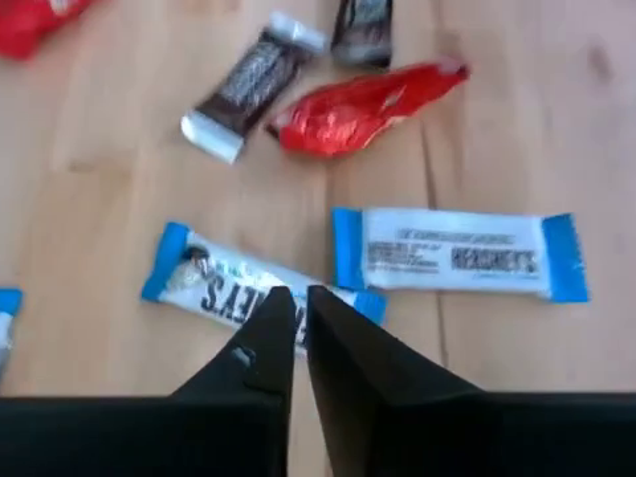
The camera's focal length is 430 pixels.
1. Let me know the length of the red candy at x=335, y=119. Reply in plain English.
That's around 7.5 cm.
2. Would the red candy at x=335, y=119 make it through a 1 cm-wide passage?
no
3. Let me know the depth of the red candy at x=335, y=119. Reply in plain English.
Its depth is about 18.0 cm.
